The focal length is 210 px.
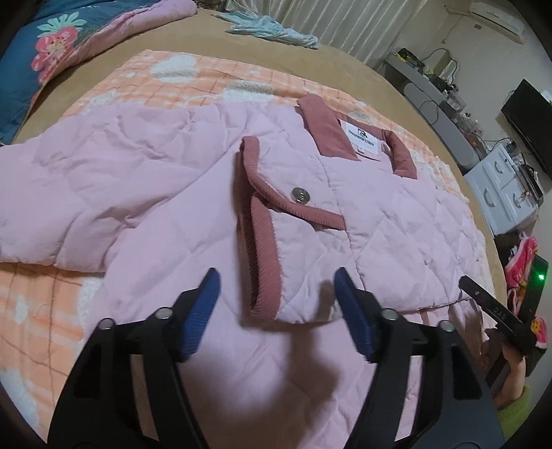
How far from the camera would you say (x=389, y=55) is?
5.755 ft

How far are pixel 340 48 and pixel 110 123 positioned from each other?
8.823 ft

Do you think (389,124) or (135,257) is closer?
(135,257)

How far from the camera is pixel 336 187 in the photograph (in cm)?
17.2

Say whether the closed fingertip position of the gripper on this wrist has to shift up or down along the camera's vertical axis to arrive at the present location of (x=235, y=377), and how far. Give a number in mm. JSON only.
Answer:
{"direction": "down", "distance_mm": 57}

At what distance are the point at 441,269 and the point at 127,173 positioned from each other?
0.303m

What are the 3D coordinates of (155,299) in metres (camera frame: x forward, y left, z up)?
(0.104, 0.070, -0.047)

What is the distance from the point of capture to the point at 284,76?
398 millimetres

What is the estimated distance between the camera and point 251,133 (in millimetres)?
210

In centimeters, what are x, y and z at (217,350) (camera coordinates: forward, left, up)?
(10.4, 3.4, -7.6)

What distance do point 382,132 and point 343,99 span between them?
0.429 feet

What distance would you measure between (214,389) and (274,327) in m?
0.057

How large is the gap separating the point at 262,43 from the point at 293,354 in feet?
2.681

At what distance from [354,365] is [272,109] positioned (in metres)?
0.292

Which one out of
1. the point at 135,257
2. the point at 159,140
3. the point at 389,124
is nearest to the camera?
the point at 135,257

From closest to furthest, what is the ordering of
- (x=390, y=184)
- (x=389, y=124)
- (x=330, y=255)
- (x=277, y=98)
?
1. (x=330, y=255)
2. (x=390, y=184)
3. (x=277, y=98)
4. (x=389, y=124)

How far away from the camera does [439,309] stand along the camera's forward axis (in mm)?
187

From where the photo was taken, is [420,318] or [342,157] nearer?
[420,318]

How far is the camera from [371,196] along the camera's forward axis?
0.184 meters

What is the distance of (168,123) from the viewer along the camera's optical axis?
0.568 feet

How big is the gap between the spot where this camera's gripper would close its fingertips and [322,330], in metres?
0.054

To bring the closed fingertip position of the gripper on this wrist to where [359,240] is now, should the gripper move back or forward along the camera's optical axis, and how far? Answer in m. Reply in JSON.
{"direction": "forward", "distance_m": 0.021}

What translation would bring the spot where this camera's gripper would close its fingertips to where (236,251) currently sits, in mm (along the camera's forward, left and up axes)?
(9, 26, 14)

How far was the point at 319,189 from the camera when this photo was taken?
0.531ft

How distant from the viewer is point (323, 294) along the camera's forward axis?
0.118m

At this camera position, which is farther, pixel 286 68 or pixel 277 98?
pixel 286 68

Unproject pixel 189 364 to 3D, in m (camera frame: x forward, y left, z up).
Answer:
(0.093, 0.049, -0.082)
